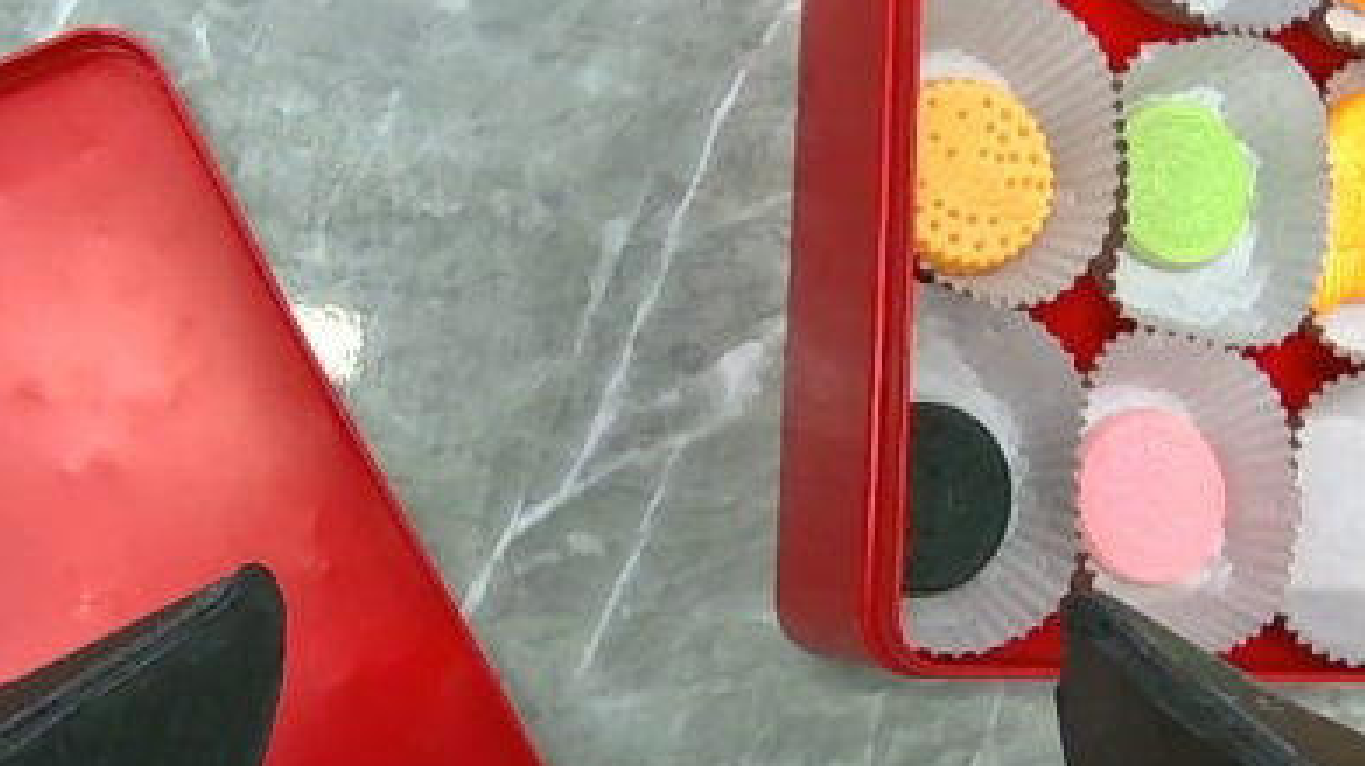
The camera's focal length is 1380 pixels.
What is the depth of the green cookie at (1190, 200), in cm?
37.0
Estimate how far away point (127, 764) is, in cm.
11.2
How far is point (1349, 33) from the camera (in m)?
0.39
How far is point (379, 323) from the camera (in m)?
0.31
